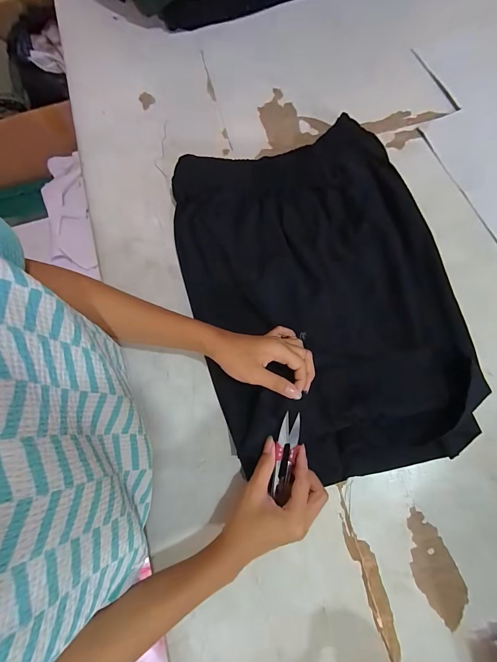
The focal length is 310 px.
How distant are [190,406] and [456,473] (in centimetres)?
31.3

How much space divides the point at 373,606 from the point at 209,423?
0.256 meters

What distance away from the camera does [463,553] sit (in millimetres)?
297

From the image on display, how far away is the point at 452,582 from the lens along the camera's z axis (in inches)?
11.46

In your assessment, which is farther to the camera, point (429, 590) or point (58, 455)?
point (429, 590)

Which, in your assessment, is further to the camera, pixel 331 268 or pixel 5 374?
pixel 331 268

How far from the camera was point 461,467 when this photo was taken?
1.052ft

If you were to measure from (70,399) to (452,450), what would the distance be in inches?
14.65

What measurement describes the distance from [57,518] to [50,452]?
3.8 centimetres

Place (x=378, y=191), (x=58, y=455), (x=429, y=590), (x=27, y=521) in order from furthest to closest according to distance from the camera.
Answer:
(x=378, y=191) > (x=429, y=590) > (x=58, y=455) > (x=27, y=521)

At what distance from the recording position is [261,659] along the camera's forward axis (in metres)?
0.285

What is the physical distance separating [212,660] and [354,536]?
0.608 feet

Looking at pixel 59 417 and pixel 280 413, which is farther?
pixel 280 413

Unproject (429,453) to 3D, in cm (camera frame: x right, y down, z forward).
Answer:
(20.4, 13.8, 32.4)

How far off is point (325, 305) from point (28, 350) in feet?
0.967

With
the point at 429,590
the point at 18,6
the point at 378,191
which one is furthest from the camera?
the point at 18,6

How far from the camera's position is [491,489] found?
313 mm

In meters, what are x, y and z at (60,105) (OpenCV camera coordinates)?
(-0.474, -0.568, 0.873)

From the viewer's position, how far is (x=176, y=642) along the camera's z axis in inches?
11.70

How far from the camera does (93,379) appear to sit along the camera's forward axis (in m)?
0.237

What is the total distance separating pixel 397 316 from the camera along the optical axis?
0.361 meters

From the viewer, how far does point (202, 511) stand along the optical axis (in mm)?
330

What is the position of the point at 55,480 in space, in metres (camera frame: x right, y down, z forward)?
(-0.108, 0.086, 0.180)
